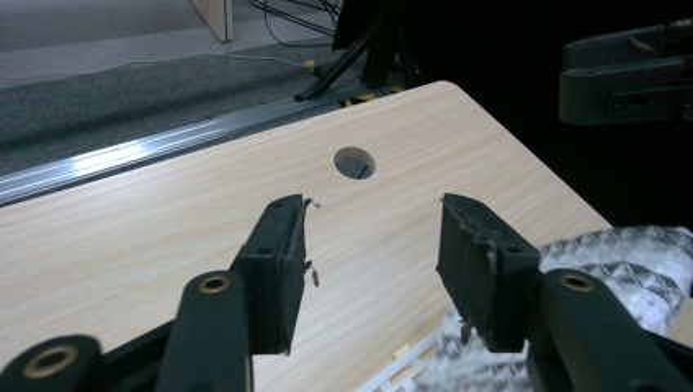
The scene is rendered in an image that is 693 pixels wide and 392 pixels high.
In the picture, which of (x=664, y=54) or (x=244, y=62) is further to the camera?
(x=244, y=62)

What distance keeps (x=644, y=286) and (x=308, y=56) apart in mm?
1585

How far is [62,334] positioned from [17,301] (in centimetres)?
4.4

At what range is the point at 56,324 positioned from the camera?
25.5 cm

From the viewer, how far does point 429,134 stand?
470 mm

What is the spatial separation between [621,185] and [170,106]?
1.37 meters

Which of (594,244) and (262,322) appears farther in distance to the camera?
(594,244)

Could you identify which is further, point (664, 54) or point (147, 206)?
point (147, 206)

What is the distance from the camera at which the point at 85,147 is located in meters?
1.05

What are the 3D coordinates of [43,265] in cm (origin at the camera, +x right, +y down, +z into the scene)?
(-23.8, 5.4, 27.6)

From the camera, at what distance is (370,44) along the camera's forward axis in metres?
1.35

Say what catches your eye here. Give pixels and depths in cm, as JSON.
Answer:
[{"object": "patterned sheet", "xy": [610, 255], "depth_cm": 16.4}]

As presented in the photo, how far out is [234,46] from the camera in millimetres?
1493

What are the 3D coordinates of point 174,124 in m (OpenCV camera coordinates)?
(-0.576, -0.239, 1.180)

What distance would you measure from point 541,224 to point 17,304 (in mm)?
500

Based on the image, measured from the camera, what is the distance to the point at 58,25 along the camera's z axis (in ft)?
4.35

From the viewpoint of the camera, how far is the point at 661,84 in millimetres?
136

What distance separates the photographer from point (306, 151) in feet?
1.33
